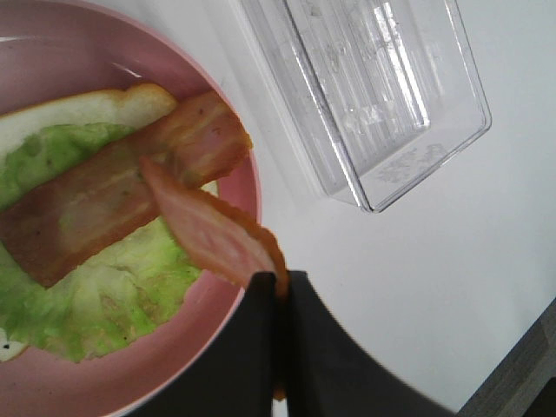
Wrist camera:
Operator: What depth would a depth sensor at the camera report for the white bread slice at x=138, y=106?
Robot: 22.4 centimetres
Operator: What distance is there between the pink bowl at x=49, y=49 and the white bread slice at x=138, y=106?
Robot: 4.9 centimetres
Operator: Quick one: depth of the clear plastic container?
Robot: 33.4 centimetres
